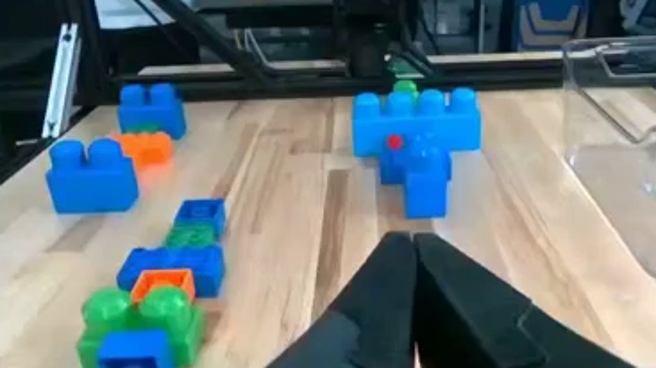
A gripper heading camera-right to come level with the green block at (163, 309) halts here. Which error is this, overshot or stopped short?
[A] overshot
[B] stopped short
[A] overshot

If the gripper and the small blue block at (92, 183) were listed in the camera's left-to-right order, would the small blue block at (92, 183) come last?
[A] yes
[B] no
[B] no

